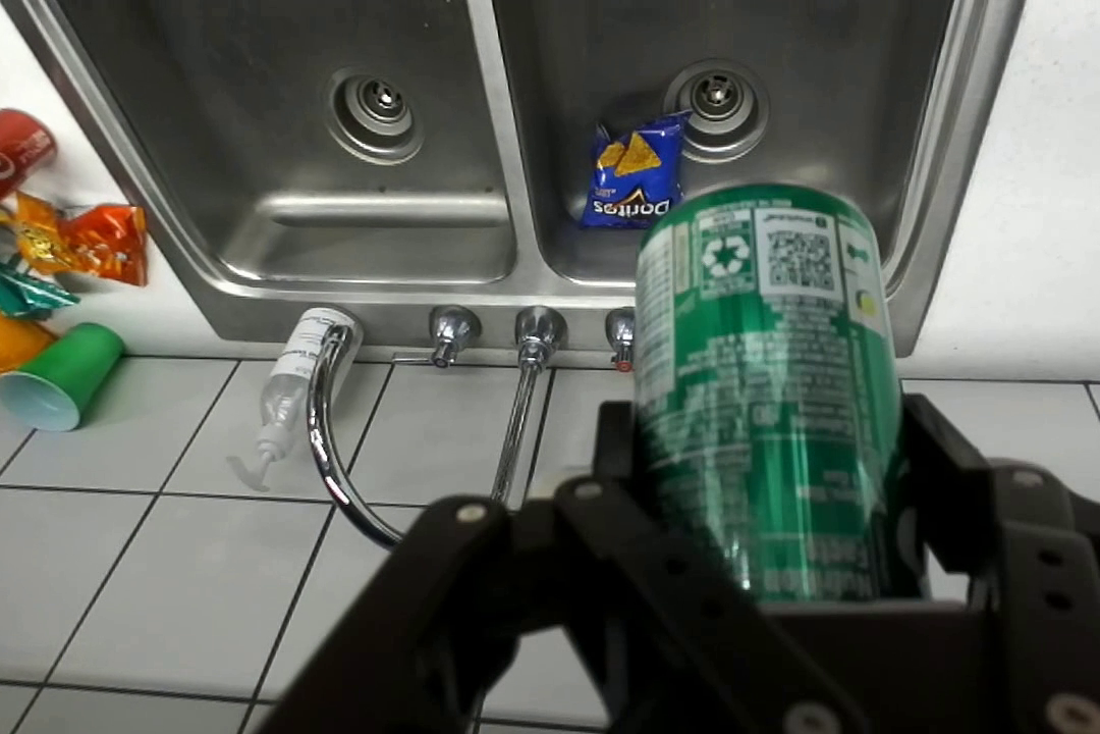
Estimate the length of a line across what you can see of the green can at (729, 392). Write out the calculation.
True size: about 5.4 cm
Endpoints: (635, 392), (900, 392)
Size in pixels = 900 - 635 = 265 px
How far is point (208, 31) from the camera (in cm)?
74.0
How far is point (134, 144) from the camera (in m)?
0.715
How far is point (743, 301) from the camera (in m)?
0.148
